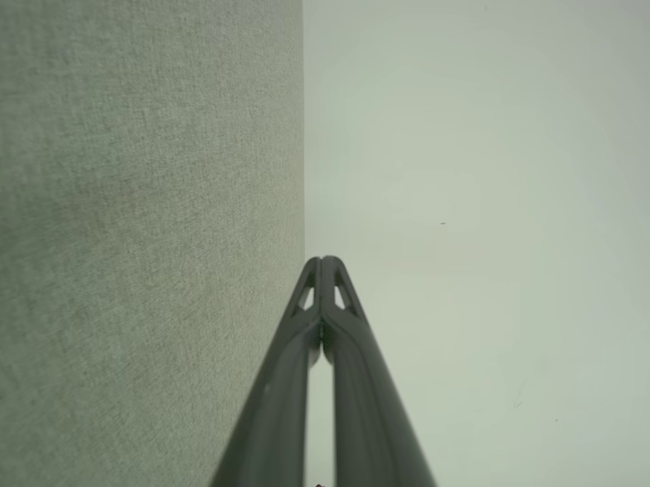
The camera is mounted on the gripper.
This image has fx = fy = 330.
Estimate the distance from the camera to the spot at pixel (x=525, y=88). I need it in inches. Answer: 16.3 inches.
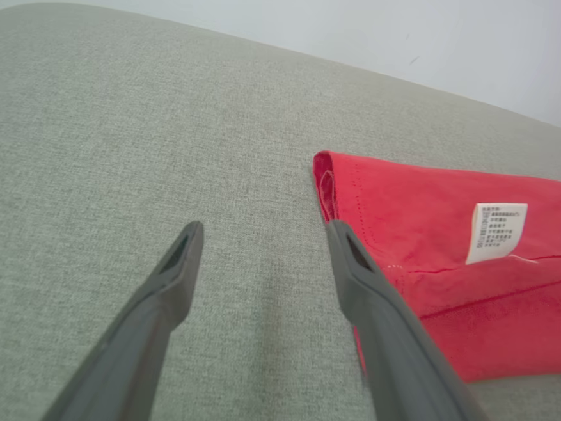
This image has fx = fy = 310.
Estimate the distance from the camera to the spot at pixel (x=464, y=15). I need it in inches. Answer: 21.0 inches.
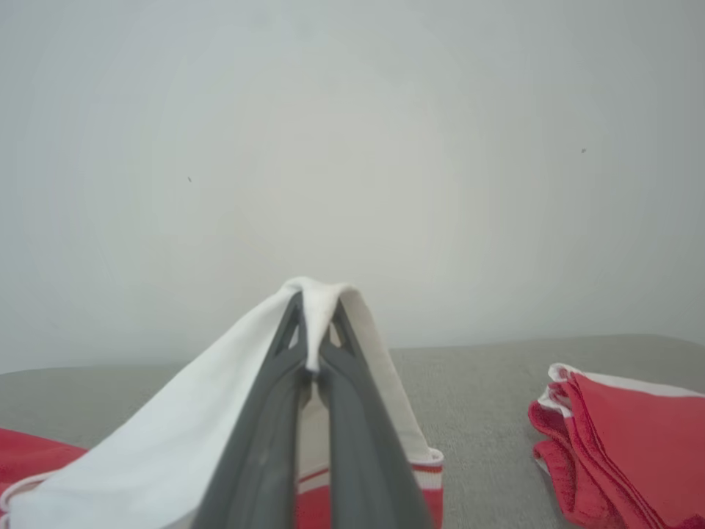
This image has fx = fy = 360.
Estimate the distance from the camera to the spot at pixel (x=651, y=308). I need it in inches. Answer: 20.2 inches.
